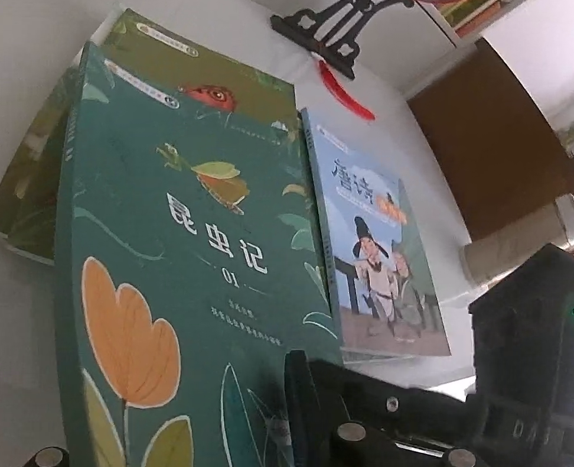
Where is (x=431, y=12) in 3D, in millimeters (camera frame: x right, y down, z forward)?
(272, -409, 541)

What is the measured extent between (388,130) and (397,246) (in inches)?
10.42

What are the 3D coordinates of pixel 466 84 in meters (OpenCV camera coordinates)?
(0.377, -0.315, 0.648)

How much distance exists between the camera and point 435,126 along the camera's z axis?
2.268 ft

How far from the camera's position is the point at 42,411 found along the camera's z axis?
0.365 feet

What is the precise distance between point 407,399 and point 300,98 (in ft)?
1.112

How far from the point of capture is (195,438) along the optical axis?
3.01 inches

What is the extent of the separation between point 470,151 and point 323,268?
545 mm

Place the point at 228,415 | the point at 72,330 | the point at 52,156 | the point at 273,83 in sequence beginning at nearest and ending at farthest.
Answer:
1. the point at 72,330
2. the point at 228,415
3. the point at 52,156
4. the point at 273,83

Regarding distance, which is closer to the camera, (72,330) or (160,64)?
(72,330)

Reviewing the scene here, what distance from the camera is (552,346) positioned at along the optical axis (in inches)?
5.39

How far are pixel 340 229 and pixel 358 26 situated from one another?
1.205ft

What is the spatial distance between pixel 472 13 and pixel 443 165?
0.342 m

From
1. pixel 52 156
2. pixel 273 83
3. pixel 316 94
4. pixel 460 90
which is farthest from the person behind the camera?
pixel 460 90

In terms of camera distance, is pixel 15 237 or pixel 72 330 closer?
pixel 72 330

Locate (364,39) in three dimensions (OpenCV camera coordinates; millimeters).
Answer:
(147, -354, 586)

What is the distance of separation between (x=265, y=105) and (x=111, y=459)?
0.882 feet

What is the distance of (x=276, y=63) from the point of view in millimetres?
394

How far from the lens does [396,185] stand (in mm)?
406

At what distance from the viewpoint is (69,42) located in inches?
8.20

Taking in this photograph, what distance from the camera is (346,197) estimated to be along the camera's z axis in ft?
0.994

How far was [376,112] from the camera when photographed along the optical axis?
0.541 metres

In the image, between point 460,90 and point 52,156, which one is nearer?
point 52,156
